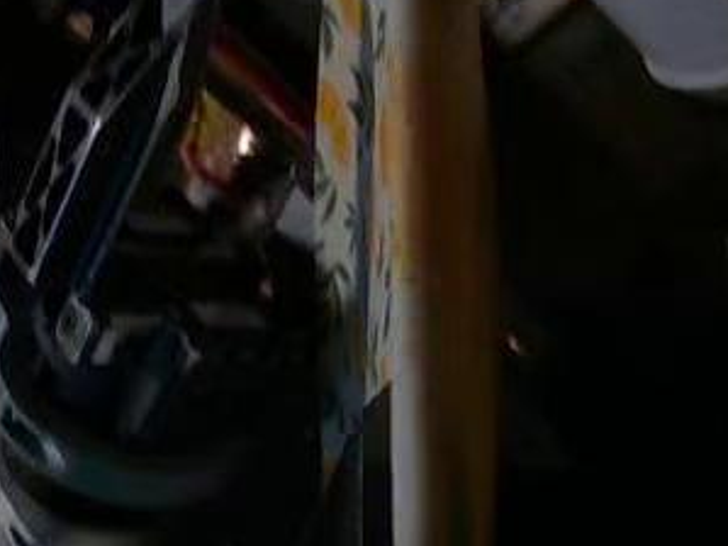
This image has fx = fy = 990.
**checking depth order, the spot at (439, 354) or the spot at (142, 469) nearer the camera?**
spot at (439, 354)

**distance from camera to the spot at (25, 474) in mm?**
245

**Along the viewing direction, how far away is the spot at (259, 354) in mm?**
232

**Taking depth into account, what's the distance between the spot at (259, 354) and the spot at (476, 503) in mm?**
162

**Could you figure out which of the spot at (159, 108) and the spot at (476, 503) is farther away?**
spot at (159, 108)

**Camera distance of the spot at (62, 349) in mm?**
231

